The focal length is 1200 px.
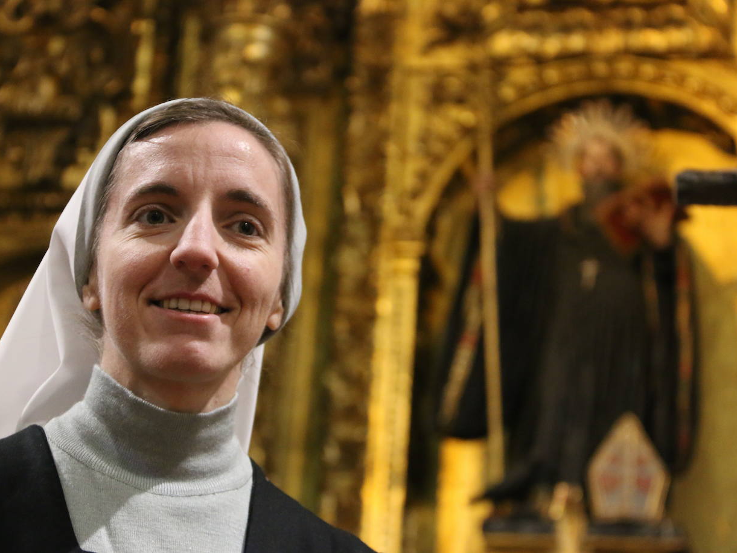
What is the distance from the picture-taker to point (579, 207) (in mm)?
4936

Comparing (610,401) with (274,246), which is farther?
(610,401)

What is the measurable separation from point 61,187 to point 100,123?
0.34m

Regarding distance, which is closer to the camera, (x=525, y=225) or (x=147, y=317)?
(x=147, y=317)

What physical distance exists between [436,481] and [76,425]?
362 cm

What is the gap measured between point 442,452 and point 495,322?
0.59 metres

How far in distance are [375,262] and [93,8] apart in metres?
1.91

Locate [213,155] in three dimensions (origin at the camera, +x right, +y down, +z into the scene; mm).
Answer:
(-177, -138, 1369)

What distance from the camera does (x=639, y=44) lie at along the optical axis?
5084 millimetres

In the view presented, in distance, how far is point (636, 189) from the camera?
4786 millimetres

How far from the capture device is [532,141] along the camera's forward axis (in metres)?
5.35

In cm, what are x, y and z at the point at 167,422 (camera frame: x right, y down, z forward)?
(-22, 16, 132)

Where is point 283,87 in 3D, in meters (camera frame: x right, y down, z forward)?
(-0.37, -0.84, 5.29)

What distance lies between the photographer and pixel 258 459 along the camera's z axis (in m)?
4.75

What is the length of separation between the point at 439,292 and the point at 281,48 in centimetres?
127

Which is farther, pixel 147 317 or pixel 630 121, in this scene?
pixel 630 121

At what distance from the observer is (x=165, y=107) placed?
56.1 inches

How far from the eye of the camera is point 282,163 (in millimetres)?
1494

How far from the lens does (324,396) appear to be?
16.3 feet

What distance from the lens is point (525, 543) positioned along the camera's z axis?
4.33 metres

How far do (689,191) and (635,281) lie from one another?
320cm
